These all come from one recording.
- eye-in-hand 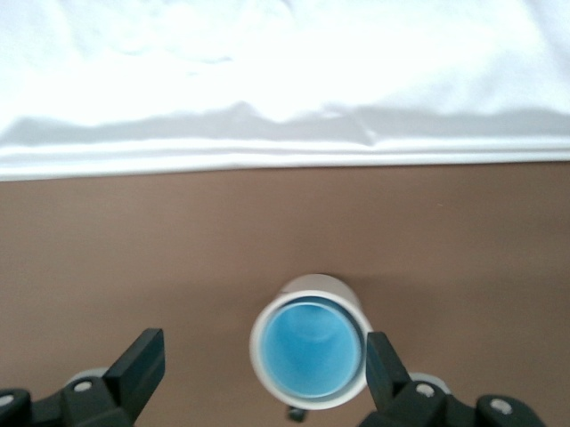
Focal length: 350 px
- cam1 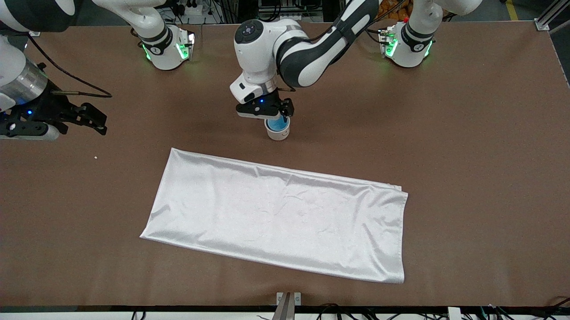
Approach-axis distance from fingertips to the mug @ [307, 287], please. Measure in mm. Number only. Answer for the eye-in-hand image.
124
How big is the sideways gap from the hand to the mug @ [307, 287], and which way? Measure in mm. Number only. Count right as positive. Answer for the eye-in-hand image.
27
